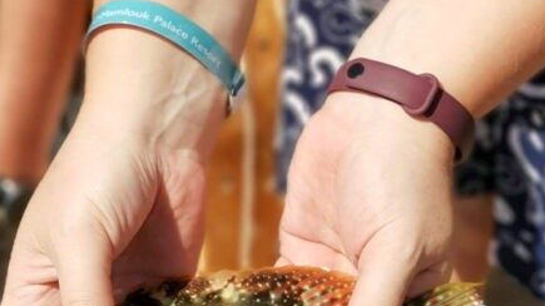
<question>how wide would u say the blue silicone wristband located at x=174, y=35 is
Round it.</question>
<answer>0.01 m.</answer>
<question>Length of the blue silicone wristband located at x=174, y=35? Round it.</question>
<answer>0.06 m.</answer>
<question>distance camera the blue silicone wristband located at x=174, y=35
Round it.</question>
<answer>0.57 m.</answer>
